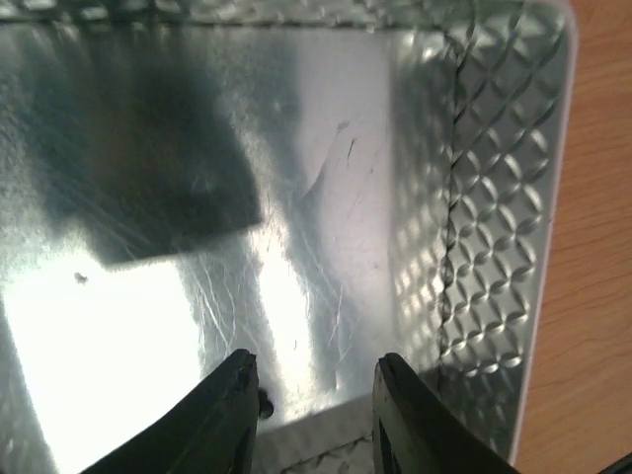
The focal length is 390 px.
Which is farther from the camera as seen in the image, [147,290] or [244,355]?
[147,290]

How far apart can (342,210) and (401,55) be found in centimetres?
5.7

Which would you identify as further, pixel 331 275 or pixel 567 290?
pixel 567 290

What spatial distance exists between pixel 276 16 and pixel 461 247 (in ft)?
0.352

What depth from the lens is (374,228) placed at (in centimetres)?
15.0

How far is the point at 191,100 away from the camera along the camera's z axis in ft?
0.369

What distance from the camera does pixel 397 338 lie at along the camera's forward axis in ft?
0.562

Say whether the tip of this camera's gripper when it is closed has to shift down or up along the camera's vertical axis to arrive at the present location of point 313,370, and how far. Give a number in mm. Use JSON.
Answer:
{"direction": "down", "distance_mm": 23}

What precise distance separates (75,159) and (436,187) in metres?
0.126

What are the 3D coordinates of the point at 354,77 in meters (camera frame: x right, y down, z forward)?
(0.013, -0.053, 0.129)

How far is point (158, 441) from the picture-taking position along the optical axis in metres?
0.052

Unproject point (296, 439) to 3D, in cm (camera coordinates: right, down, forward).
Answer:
(-0.8, 8.9, 16.6)

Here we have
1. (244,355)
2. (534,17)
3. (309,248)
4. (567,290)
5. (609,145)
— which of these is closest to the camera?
(244,355)

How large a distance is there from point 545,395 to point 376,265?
17.2 centimetres

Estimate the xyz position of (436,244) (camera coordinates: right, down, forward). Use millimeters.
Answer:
(52, 4, 164)

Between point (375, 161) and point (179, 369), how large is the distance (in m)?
0.102

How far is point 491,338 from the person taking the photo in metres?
0.150

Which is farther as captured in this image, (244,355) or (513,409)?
(513,409)

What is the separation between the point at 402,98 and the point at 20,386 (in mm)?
155

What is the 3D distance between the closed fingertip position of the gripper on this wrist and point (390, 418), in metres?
0.023

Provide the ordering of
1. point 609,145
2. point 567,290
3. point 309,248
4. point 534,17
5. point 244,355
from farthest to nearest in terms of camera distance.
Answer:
point 567,290 > point 609,145 > point 309,248 > point 534,17 > point 244,355

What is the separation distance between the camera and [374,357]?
170mm

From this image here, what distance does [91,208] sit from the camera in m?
0.110

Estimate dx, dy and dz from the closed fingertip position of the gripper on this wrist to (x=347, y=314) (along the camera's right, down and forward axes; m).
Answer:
(0.011, 0.000, 0.062)

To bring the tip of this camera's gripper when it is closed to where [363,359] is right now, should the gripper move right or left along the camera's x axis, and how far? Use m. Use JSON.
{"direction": "right", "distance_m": 0.020}

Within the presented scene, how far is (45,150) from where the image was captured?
0.102 meters

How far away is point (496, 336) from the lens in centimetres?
14.7
